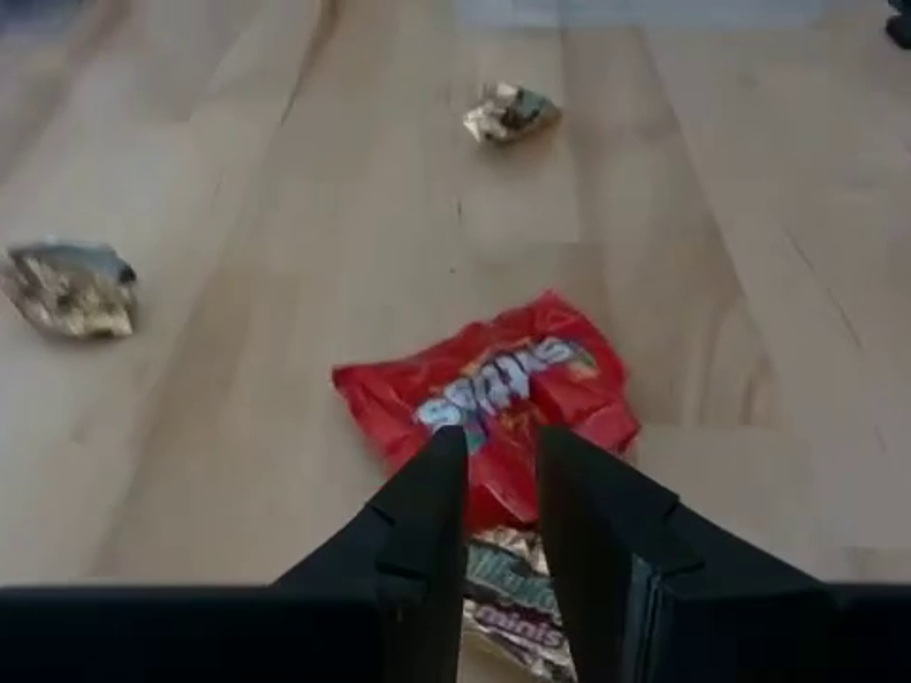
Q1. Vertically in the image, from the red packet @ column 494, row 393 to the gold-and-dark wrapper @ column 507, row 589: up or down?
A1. Down

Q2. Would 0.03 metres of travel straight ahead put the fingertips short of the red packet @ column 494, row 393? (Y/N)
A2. Y

